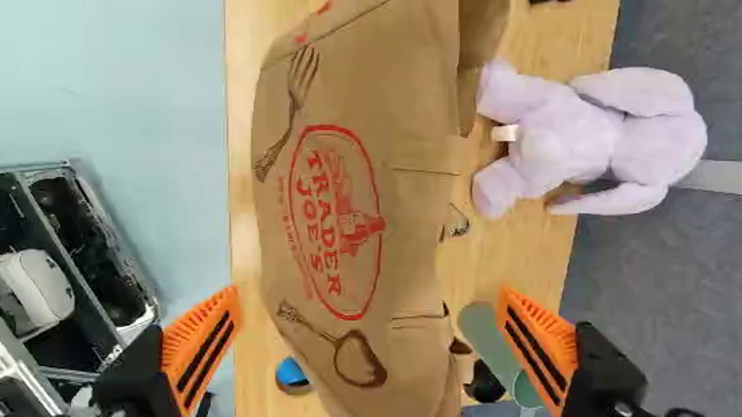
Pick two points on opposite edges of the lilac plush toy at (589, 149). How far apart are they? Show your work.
Real size ≈ 19.8 cm
Endpoints: (586, 212), (594, 74)
Size in the image = √((594 − 586)² + (212 − 74)²) = 138 px
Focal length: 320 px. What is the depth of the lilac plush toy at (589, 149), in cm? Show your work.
Distance from the camera = focal length × real size / size in the image = 320 × 19.8 / 138 = 45.9 cm
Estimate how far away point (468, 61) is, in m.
0.17
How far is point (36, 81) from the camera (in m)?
0.89
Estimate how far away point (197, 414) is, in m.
1.14
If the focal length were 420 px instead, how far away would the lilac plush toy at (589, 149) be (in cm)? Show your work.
Distance from the camera = focal length × real size / size in the image = 420 × 19.8 / 138 = 60.3 cm
